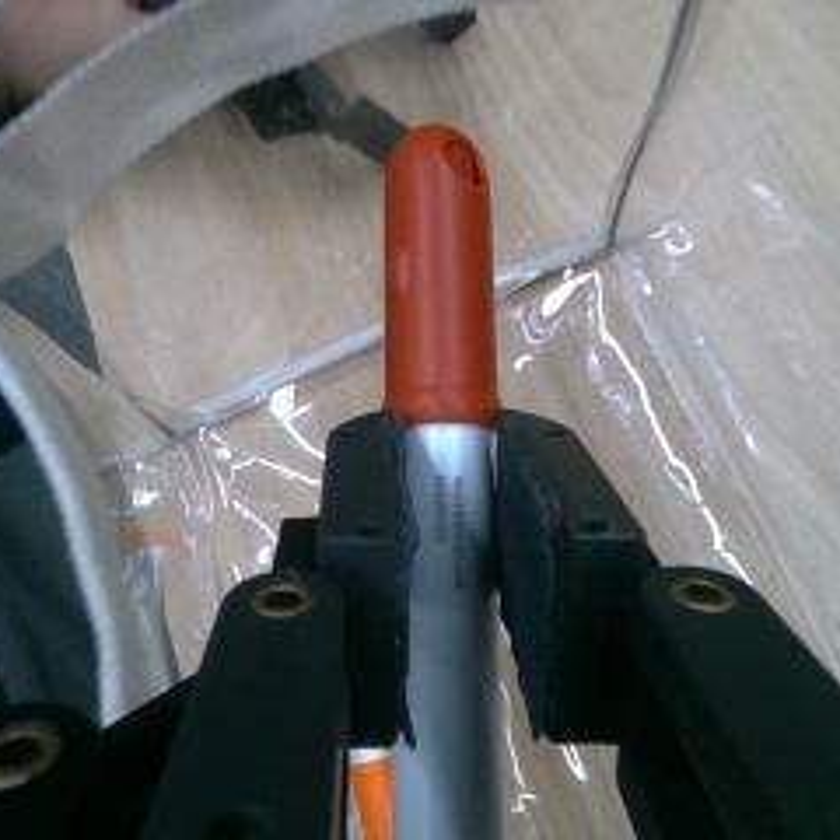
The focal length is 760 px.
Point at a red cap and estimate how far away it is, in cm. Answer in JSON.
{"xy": [442, 264], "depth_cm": 12.5}
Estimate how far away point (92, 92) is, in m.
0.16
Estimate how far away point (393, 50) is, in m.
0.35
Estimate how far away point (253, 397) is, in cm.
31.1
